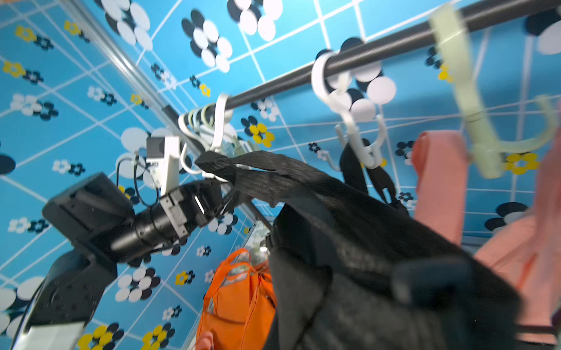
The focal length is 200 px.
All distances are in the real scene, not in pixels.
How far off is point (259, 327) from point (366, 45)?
0.645ft

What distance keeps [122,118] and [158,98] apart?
4.95 inches

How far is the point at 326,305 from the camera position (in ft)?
0.233

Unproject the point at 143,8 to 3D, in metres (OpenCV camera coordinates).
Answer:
(-0.342, -0.390, 0.521)

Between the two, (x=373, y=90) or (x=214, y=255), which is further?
(x=214, y=255)

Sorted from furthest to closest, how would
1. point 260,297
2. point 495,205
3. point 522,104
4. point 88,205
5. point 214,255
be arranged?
point 214,255, point 260,297, point 495,205, point 522,104, point 88,205

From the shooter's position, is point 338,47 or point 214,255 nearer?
point 338,47

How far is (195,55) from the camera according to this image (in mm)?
548

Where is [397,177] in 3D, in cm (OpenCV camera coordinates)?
(31.2, 0.6, 52.2)

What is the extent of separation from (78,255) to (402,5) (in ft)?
1.915

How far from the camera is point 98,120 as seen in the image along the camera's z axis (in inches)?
25.19

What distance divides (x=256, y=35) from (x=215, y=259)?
838 mm

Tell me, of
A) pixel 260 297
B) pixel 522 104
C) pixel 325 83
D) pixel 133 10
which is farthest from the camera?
pixel 260 297

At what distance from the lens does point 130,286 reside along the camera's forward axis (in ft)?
2.299

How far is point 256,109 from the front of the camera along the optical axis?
583 mm

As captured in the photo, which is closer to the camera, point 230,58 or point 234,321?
point 230,58

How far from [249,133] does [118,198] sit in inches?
16.20

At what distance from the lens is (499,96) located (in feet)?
1.039

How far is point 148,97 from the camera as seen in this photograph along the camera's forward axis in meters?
0.708

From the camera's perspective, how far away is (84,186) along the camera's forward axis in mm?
279

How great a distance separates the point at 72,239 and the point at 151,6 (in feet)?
1.684

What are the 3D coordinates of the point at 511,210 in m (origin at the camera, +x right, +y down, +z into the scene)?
(0.538, 0.078, 0.439)

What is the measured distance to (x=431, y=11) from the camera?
29.1 cm
